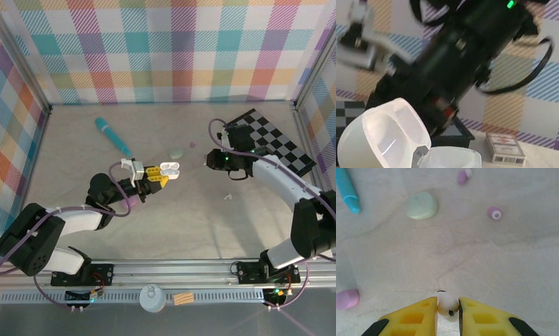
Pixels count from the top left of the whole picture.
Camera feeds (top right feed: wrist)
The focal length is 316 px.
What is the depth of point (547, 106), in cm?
71.4
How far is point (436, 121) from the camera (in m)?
0.25
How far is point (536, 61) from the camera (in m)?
0.69
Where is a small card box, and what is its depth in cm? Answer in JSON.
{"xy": [505, 148], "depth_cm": 58.8}
